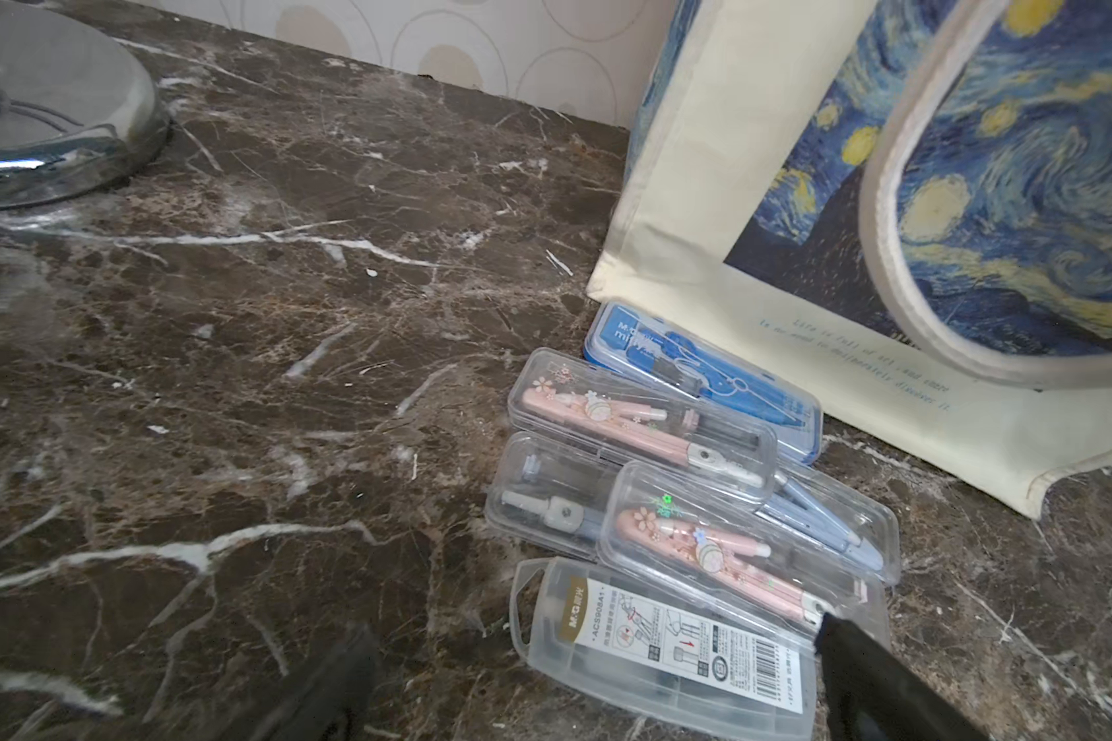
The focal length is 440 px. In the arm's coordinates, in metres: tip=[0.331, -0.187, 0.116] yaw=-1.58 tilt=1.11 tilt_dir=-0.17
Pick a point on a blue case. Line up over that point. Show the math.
Blue case: at (637, 344)
Going straight down, the gripper lands at: (512, 685)
Gap right in the picture ≈ 0.055 m
Gap up in the picture ≈ 0.167 m
Picture right, in the arm's axes = (cos(yaw), sin(yaw)) = (cos(-1.58), sin(-1.58)) = (-0.009, -1.000)
Picture up, in the arm's axes = (-sin(yaw), cos(yaw)) = (1.000, -0.009)
Move = gap right · picture right + gap up · picture up = 0.055 · (-0.009, -1.000) + 0.167 · (1.000, -0.009) = (0.167, -0.057) m
Target = tip + move = (0.331, -0.187) + (0.167, -0.057) = (0.498, -0.244) m
Length of the move = √(0.167² + (-0.057)²) = 0.176 m
Lined up already (within 0.02 m)? 0.176 ≥ 0.02, so no
